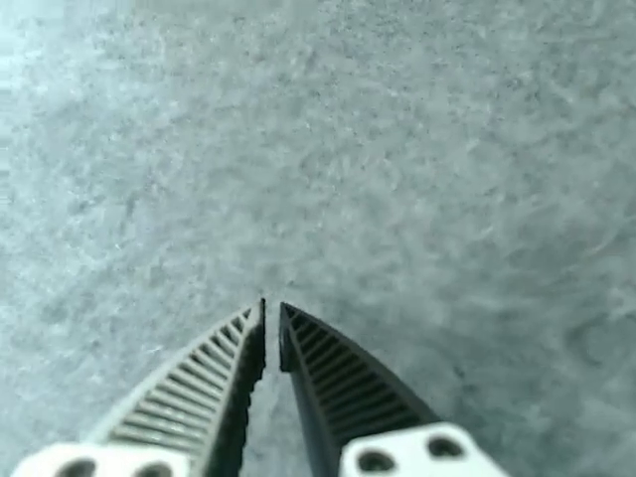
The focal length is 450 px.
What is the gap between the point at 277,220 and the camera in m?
0.174

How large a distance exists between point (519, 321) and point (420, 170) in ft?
0.214

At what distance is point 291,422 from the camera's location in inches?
5.84

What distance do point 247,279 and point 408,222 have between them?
6.4 centimetres

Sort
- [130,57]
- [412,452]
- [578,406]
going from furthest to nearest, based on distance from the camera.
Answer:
[130,57], [578,406], [412,452]

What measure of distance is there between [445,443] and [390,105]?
5.54 inches

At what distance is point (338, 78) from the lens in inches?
7.50

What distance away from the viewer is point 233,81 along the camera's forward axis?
19.5cm

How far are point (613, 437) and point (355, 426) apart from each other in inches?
4.13

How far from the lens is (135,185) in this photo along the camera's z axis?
18.5cm

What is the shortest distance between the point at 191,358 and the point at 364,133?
0.116m

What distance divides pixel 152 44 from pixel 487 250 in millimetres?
172

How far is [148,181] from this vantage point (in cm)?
18.5

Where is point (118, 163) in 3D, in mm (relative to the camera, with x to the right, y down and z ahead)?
(-83, -34, 189)

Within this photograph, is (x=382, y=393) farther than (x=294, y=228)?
No

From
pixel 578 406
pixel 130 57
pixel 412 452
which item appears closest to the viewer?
pixel 412 452

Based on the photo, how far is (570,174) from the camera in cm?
16.7

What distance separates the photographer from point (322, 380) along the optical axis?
0.320ft

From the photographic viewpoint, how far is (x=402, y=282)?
6.34 inches

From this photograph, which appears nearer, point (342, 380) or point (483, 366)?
point (342, 380)

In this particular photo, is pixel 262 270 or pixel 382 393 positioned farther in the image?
pixel 262 270

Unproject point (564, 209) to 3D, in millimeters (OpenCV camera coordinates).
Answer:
(90, -12, 163)

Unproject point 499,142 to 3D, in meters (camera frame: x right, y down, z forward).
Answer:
(0.070, -0.039, 0.174)
